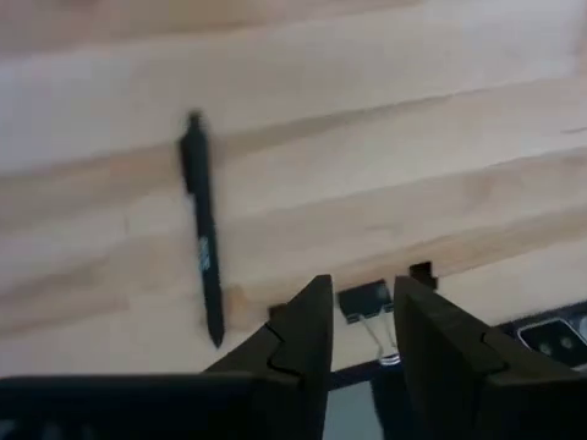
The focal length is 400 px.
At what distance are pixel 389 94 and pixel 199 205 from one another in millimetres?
113

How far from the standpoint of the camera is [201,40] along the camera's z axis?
0.174 m

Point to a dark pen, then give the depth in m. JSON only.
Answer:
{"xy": [199, 226], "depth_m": 0.214}

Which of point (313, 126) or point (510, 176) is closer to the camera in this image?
point (313, 126)

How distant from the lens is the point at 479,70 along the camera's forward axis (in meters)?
0.200

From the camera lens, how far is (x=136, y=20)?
16.6 centimetres

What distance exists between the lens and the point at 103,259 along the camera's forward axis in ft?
0.709

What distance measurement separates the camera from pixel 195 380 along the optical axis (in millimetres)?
36

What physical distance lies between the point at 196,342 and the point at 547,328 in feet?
0.850

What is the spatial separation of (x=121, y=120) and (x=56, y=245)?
7.4cm

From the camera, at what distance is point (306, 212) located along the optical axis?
224 millimetres

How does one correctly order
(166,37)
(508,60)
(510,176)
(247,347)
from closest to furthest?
(247,347) < (166,37) < (508,60) < (510,176)

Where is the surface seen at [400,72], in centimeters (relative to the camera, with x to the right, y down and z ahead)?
(5.4, -7.4, 19.4)

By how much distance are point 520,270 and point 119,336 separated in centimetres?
27.5

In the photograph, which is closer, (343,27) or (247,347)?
(247,347)

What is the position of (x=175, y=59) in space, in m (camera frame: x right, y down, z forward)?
(-0.050, -0.069, 0.176)

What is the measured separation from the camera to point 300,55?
183 millimetres

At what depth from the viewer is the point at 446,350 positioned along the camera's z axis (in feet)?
0.221
